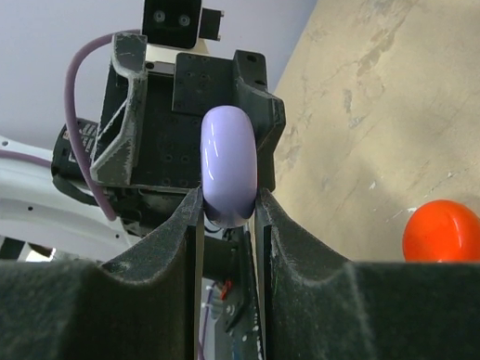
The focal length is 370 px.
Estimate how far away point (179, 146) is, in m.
0.219
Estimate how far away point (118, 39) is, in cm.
22.6
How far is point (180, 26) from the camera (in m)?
0.269
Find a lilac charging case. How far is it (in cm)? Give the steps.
Location: (228, 146)
Opposite edges: (228, 106), (228, 227)
Apparent size = 227 − 106 = 121 px
True size ≈ 4.6 cm
Depth = focal length × true size / apparent size = 370 × 4.6 / 121 = 14.1 cm
